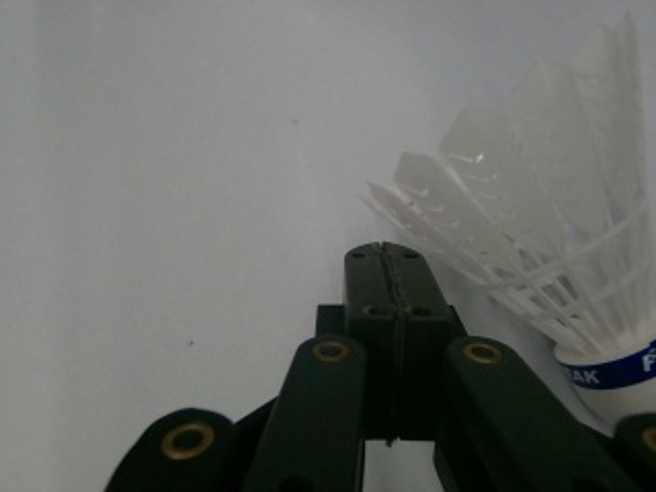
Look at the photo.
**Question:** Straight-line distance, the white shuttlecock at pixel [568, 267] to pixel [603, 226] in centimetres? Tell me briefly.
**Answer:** The real-world distance between the white shuttlecock at pixel [568, 267] and pixel [603, 226] is approximately 1.4 cm.

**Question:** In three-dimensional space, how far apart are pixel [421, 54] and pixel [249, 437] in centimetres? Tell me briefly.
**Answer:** Going straight from pixel [421, 54] to pixel [249, 437] covers 12.8 cm.

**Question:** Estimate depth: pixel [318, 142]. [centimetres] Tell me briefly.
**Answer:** Pixel [318, 142] sits 13.7 cm from the camera.

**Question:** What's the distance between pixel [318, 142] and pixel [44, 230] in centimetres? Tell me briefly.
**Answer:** The direct distance between pixel [318, 142] and pixel [44, 230] works out to 8.9 cm.

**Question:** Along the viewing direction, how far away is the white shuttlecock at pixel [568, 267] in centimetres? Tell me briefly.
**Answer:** Along the camera's viewing axis, the white shuttlecock at pixel [568, 267] is 9.0 cm out.

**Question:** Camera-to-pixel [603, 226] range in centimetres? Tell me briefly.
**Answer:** Pixel [603, 226] lies at roughly 9.5 cm from the camera.

